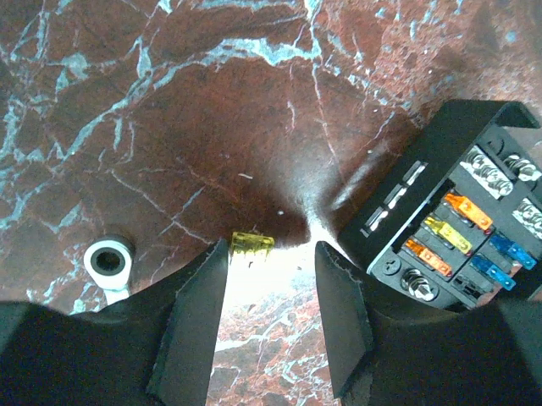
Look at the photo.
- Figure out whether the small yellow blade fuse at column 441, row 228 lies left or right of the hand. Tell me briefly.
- Right, as far as I can tell.
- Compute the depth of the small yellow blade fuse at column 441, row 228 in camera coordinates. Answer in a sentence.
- It's roughly 13.0 centimetres from the lens.
